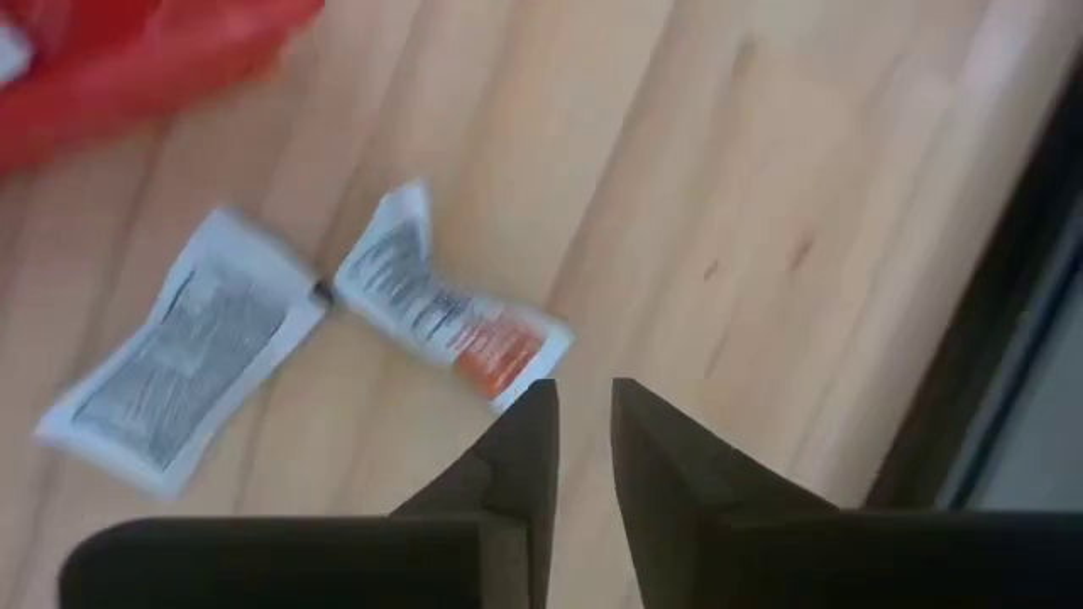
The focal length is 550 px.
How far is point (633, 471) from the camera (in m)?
0.09
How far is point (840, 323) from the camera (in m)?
0.17
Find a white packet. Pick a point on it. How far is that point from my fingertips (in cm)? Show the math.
Where the fingertips would meet: pixel (591, 401), depth ≈ 10.9 cm
White packet: pixel (137, 420), depth ≈ 12.1 cm
Ahead = object depth - fingertip depth = 12.1 - 10.9 = 1.2 cm
Right of the fingertips ≈ -10.0 cm
Down from the fingertips ≈ 0.7 cm
Distance = sqrt(ahead^2 + right^2 + down^2) = sqrt(1.2^2 + (-10.0)^2 + 0.7^2) = 10.1 cm
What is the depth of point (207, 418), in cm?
12.5
